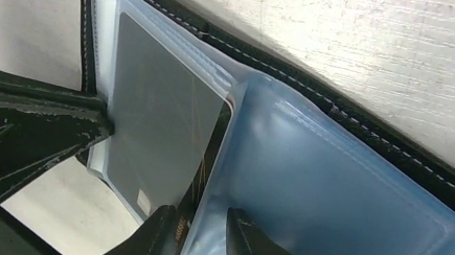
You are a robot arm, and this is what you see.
**my fingertips and the card holder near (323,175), less than 68 millimeters apart?
A: Yes B: No**
A: Yes

